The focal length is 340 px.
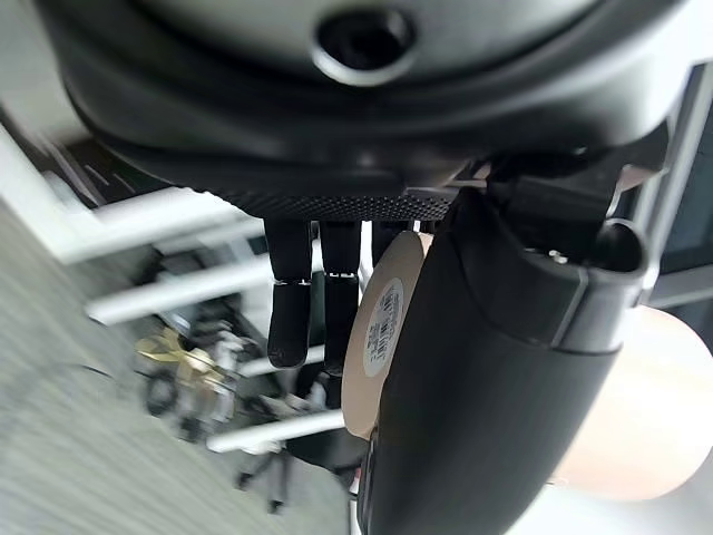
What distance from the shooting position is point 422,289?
0.242 ft

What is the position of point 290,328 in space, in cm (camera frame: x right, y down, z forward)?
(-3.8, 2.2, 15.4)

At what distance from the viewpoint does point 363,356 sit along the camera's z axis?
0.131 metres

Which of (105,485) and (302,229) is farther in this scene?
(105,485)

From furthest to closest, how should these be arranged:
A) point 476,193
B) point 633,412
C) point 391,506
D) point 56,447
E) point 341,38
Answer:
point 56,447 → point 633,412 → point 391,506 → point 476,193 → point 341,38

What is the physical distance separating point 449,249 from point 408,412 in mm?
38

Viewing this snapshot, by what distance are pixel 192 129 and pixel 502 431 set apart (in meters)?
0.075

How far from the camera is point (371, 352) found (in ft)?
0.410

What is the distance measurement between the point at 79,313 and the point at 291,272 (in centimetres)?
109.1

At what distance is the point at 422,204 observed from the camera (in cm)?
10.0

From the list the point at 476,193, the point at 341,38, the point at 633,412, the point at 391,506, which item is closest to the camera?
the point at 341,38

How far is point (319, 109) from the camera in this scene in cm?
4.7

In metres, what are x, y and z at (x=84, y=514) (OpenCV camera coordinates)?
(-0.694, 0.560, 0.796)

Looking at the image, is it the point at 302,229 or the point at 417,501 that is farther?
the point at 302,229

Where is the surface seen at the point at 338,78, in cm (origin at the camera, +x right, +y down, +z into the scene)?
(-0.5, -2.7, 4.5)

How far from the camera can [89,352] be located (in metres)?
0.920

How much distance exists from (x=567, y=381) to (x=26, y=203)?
1068mm

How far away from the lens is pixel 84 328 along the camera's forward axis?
0.922m

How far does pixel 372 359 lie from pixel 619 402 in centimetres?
8.1

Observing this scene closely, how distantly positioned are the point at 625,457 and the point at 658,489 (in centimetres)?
2.3

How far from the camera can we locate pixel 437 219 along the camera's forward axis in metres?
0.107

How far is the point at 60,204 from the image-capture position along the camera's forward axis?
2.459 ft

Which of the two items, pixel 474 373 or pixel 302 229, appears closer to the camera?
pixel 474 373
